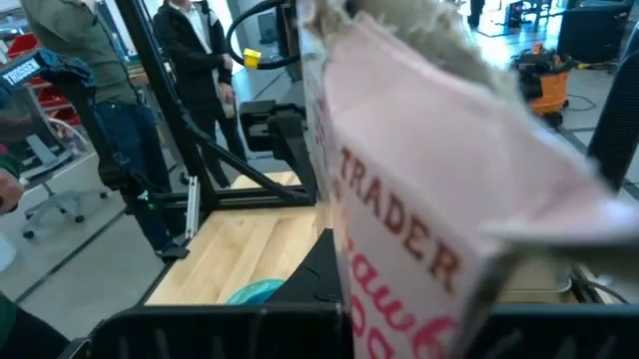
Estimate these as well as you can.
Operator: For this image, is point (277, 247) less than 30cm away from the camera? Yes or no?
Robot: no
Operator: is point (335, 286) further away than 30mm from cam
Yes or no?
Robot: yes
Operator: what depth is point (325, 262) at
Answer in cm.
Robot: about 7.5cm
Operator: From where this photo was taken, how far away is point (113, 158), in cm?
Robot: about 84.6cm
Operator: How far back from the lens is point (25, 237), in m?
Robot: about 2.383m
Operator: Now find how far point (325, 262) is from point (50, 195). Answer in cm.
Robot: about 324.8cm
